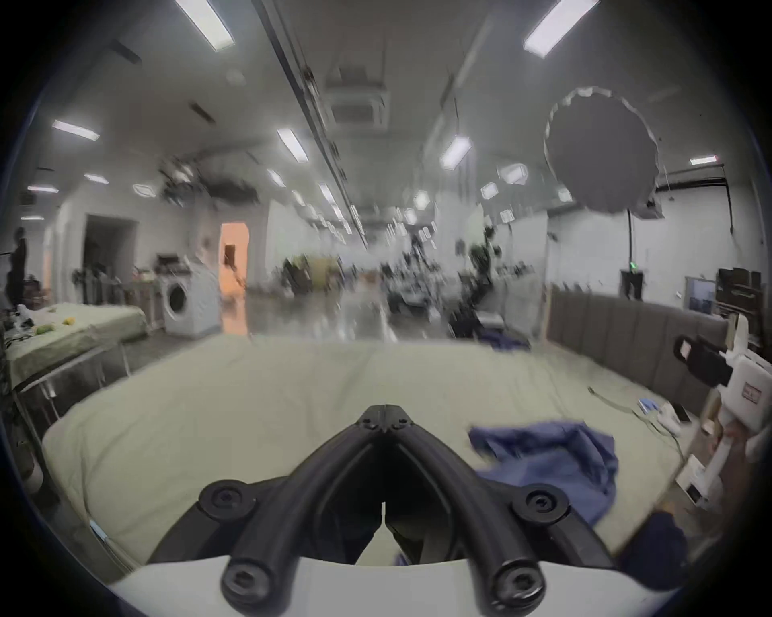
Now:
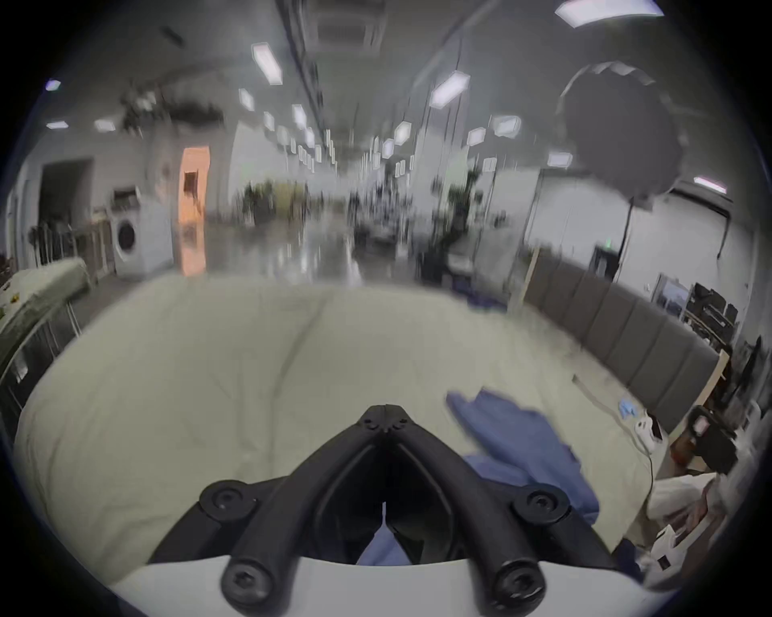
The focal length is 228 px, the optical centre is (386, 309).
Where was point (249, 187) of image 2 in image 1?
[286, 261]
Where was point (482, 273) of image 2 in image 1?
[513, 326]
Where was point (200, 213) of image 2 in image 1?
[240, 284]
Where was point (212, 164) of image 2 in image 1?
[249, 239]
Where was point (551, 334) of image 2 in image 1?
[570, 360]
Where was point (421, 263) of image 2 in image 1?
[453, 323]
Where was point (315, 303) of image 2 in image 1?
[362, 354]
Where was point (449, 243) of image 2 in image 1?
[477, 300]
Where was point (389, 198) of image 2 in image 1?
[417, 264]
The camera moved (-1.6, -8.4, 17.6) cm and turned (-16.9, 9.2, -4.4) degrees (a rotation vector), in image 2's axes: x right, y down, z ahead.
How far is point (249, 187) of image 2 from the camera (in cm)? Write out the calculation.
Match in image 1: (286, 261)
Lens distortion: too large to triangulate
Depth by eye: about 526.7 cm
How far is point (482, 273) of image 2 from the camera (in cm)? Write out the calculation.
Match in image 1: (513, 326)
Lens distortion: too large to triangulate
Depth by eye: about 334.9 cm
